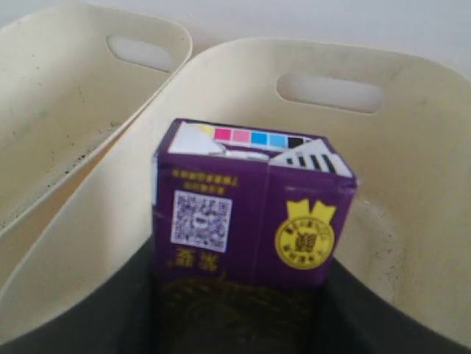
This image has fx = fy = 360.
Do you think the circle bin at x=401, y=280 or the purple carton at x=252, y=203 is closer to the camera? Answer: Pretty sure it's the purple carton.
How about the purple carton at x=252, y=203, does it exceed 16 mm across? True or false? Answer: True
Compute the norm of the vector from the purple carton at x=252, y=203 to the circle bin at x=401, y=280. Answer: The distance is about 24.2 cm.
